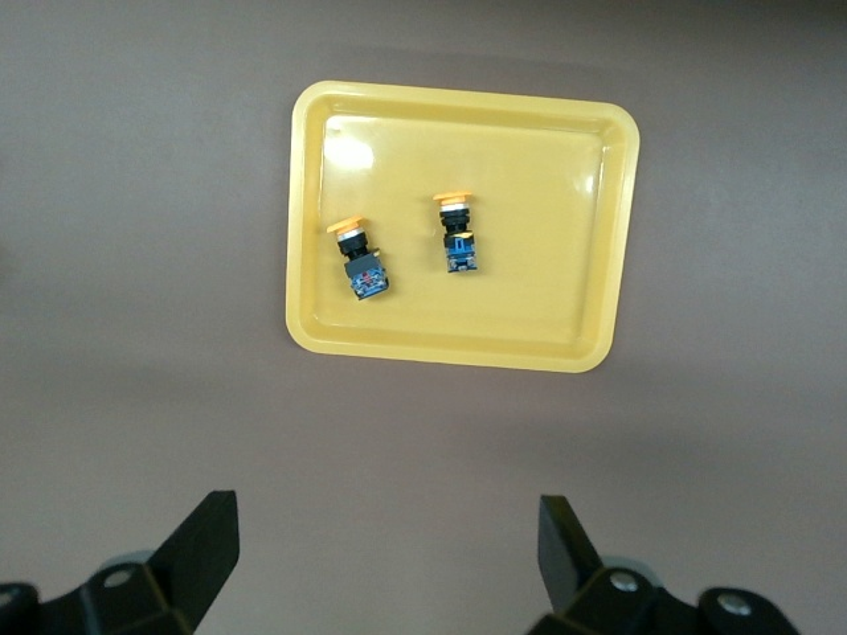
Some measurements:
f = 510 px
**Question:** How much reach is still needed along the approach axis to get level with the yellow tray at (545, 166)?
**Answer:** 37.4 centimeters

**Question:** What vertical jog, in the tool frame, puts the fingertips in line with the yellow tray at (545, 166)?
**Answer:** up: 17.3 centimeters

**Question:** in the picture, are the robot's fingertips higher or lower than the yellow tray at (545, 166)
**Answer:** lower

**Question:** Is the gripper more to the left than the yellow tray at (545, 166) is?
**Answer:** yes

